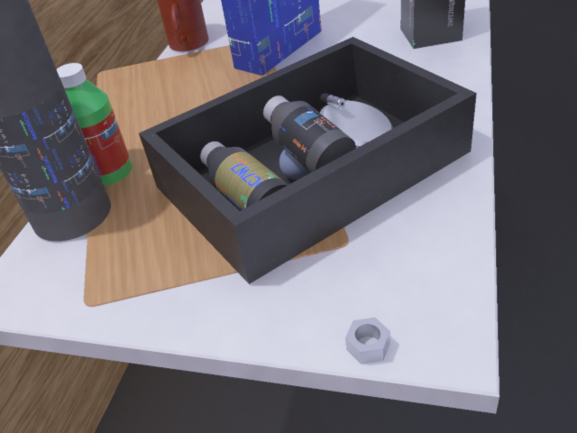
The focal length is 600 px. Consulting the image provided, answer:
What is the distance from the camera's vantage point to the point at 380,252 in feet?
1.915

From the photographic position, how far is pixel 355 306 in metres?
0.538

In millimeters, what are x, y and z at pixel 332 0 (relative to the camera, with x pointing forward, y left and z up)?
(1047, -76, 374)

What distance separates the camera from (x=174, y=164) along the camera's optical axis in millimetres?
599

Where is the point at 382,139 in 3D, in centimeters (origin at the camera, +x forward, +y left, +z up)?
(58.9, -9.2, 7.5)

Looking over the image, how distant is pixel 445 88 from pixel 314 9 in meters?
0.349

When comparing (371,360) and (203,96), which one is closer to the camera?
(371,360)

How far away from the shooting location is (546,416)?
1.315 metres

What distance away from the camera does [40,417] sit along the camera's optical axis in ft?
3.981

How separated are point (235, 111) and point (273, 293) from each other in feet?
0.787

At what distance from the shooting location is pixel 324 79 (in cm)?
75.2

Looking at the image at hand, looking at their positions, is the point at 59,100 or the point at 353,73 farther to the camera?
the point at 353,73

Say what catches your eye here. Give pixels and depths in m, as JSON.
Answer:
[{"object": "bottle", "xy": [239, 175], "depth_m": 0.611}, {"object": "nut", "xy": [368, 350], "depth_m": 0.481}, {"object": "mug", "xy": [183, 23], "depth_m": 0.930}]

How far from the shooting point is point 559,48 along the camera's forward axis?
248.8 centimetres

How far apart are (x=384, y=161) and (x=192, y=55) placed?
1.538 ft

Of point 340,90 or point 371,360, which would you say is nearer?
point 371,360

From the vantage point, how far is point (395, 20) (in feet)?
3.147

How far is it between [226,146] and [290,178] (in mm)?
100
